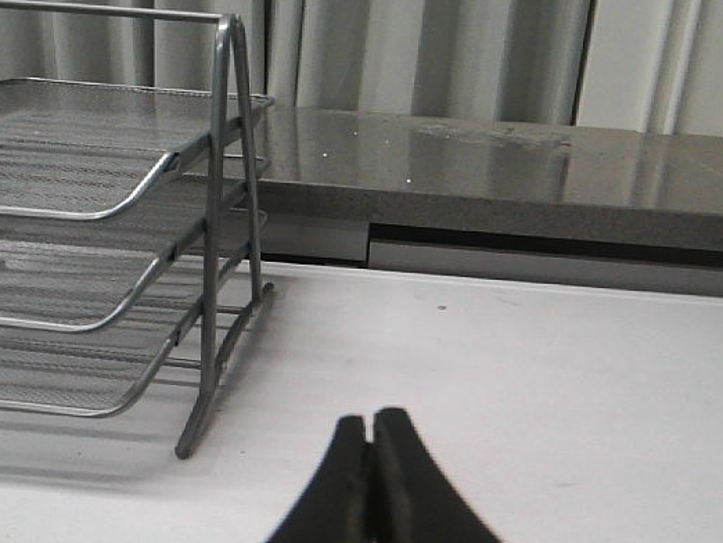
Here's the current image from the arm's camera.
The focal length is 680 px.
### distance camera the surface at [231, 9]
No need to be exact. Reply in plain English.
That's 120 centimetres.

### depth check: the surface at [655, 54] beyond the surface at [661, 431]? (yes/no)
Yes.

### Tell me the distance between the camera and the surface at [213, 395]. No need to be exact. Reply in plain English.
49 centimetres, roughly.

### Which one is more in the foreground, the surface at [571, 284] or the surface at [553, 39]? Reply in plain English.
That would be the surface at [571, 284].

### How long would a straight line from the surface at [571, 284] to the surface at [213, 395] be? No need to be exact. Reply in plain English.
The distance is about 42 centimetres.

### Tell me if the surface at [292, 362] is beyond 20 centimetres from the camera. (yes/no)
Yes.

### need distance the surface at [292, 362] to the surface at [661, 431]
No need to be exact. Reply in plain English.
Straight line: 28 centimetres.

